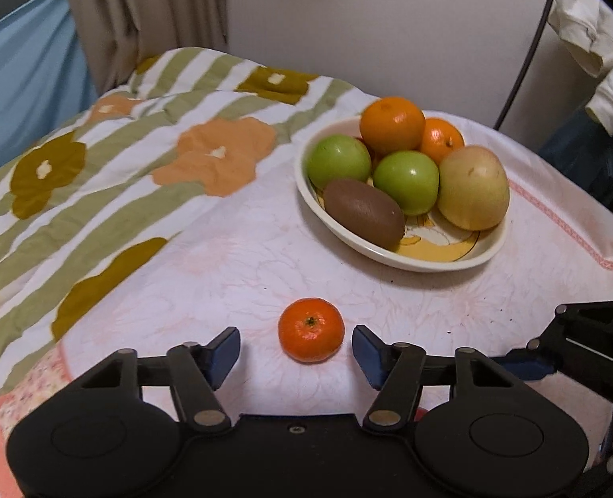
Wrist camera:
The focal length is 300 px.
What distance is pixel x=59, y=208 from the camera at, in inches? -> Approx. 18.2 inches.
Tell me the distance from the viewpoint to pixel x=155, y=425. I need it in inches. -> Approx. 2.0 inches.
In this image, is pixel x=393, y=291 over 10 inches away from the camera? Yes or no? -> No.
